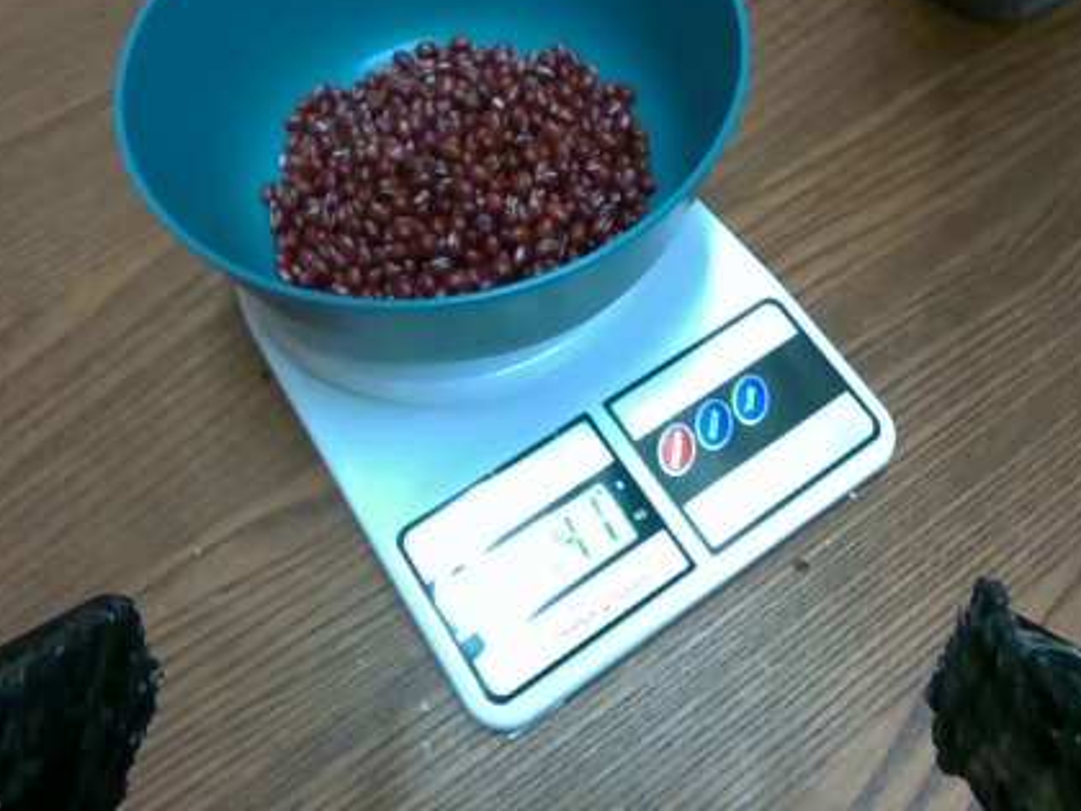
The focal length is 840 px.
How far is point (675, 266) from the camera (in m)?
0.28
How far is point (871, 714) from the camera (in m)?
0.23
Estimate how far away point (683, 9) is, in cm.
24.9
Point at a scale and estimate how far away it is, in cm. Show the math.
Location: (572, 475)
Edges: (361, 522), (772, 276)
Size in pixels = √((772 - 361)² + (522 - 276)²) = 479 px
Real size ≈ 15.1 cm
Depth = focal length · real size / size in pixels = 840 · 15.1 / 479 = 26.5 cm
